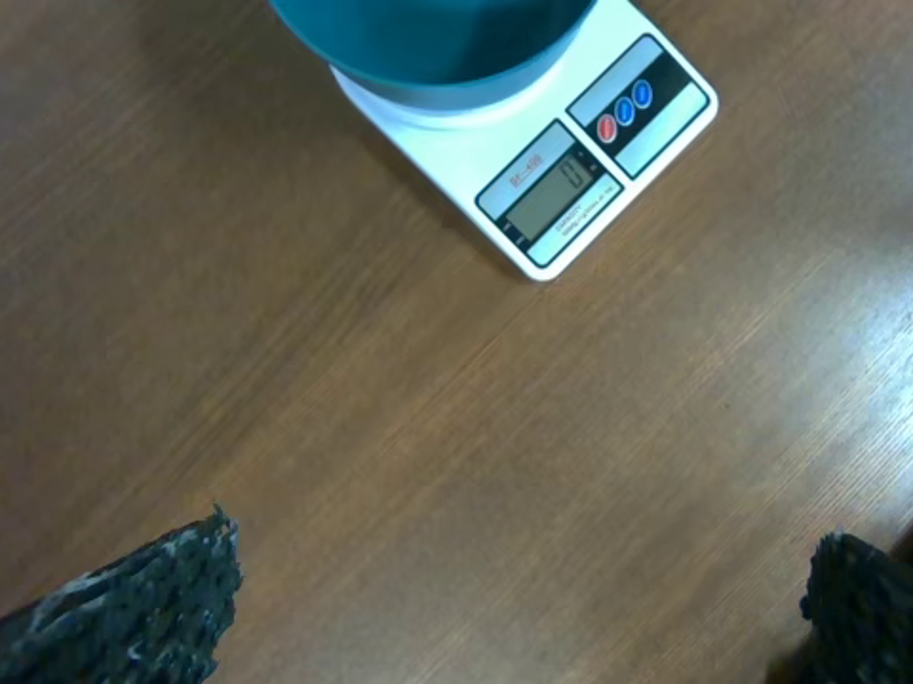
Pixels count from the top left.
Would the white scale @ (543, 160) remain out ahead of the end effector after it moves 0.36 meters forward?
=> no
